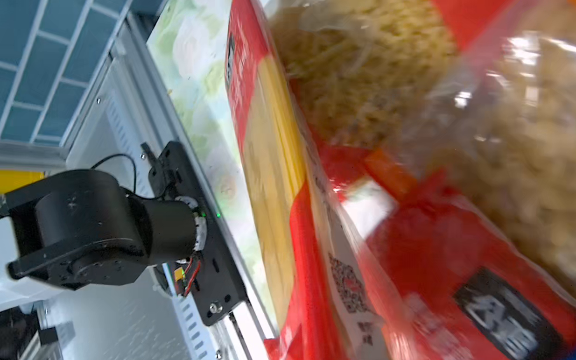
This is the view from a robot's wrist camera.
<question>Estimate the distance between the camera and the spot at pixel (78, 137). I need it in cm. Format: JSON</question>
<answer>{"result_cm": 57.6}</answer>
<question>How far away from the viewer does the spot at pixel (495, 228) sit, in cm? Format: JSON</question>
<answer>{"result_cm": 15.4}</answer>
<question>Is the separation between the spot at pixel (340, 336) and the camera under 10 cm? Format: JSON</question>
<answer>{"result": true}</answer>
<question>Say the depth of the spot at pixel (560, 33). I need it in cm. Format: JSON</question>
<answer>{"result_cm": 13.2}</answer>
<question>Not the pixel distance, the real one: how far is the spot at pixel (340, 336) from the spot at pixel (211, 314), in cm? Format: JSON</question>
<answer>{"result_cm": 30.1}</answer>
